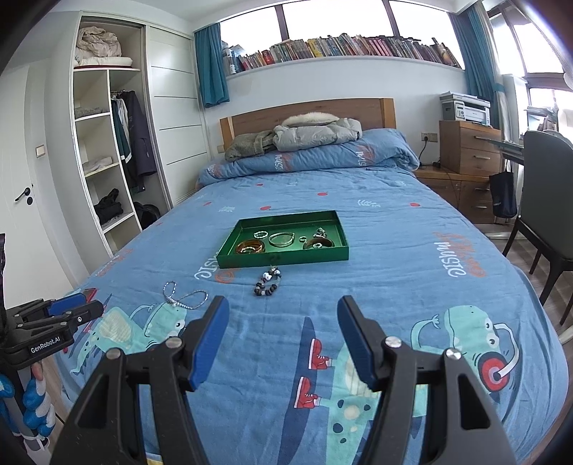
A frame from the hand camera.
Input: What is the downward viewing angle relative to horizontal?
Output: 26°.
